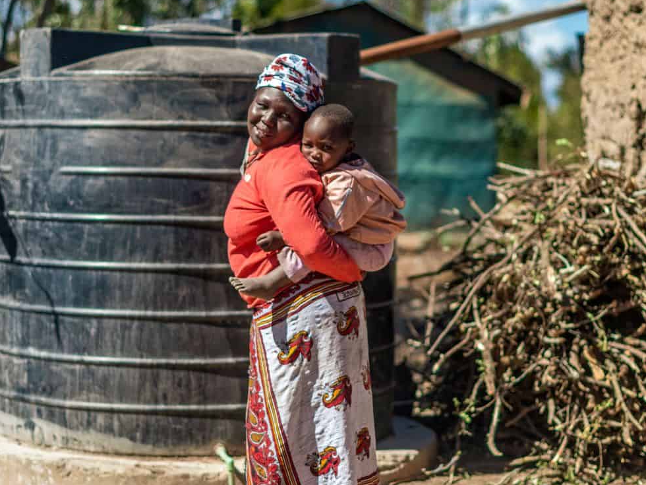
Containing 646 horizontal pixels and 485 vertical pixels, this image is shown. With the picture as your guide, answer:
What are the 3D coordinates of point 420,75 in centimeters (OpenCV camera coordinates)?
(145, -249, 1574)

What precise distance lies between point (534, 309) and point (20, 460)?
2530mm

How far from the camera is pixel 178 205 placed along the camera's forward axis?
4765 mm

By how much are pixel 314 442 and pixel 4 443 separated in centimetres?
219

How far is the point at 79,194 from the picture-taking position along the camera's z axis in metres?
4.87

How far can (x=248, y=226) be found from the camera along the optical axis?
141 inches

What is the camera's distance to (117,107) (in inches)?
189

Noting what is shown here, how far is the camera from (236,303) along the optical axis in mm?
4825

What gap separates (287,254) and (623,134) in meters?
2.94

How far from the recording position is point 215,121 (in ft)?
15.7

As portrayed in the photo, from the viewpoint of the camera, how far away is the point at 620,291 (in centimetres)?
524

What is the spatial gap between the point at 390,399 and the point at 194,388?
1083mm

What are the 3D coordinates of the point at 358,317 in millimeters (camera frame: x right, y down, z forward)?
(121, 255, 3636)

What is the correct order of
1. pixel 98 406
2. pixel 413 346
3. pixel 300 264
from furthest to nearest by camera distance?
pixel 413 346 > pixel 98 406 > pixel 300 264

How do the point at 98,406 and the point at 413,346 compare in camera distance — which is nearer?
the point at 98,406

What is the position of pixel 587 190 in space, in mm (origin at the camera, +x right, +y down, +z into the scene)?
(1381, -271, 5463)

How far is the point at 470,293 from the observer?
17.8 feet

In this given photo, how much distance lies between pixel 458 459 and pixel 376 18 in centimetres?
953

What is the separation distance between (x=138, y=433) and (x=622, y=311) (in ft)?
7.79

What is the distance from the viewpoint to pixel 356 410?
11.8 ft

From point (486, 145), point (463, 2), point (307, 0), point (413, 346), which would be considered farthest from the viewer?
point (463, 2)

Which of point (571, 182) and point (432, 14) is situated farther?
point (432, 14)

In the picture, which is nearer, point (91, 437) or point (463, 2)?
point (91, 437)
